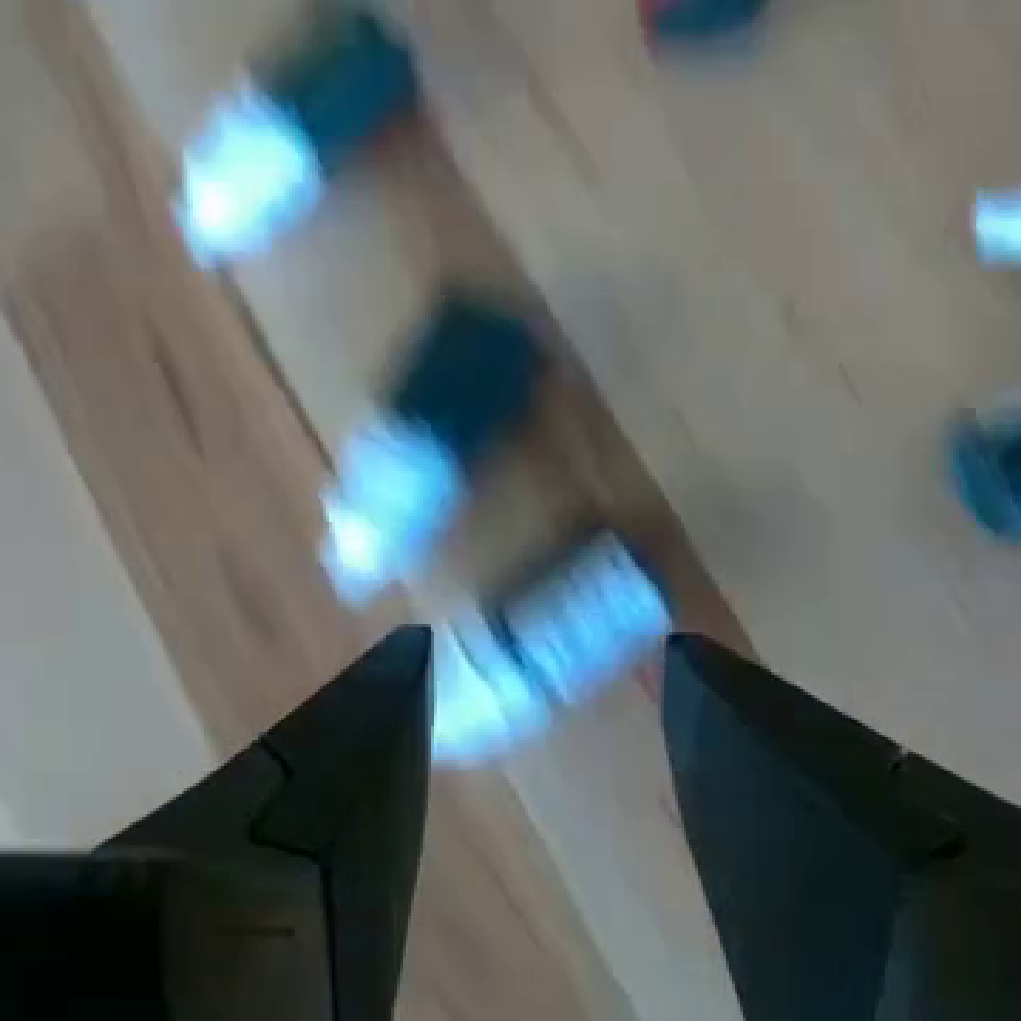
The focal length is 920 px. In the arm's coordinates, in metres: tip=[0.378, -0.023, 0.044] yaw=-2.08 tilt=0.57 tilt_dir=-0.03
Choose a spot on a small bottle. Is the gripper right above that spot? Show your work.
Small bottle: pixel (545, 631)
Going straight down, the gripper lands at: (597, 675)
Gap right in the picture ~ -0.007 m
Gap up in the picture ~ 0.006 m
Picture right, in the arm's axes = (cos(yaw), sin(yaw)) = (cos(-2.08), sin(-2.08)) = (-0.487, -0.873)
Picture up, in the arm's axes = (-sin(yaw), cos(yaw)) = (0.873, -0.487)
Move = gap right * picture right + gap up * picture up = -0.007 * (-0.487, -0.873) + 0.006 * (0.873, -0.487) = (0.009, 0.003) m
Goal = tip + move = (0.378, -0.023) + (0.009, 0.003) = (0.387, -0.020) m
Distance to move = sqrt(0.009**2 + 0.003**2) = 0.009 m
Lined up (within 0.02 m)? 0.009 < 0.02, so yes
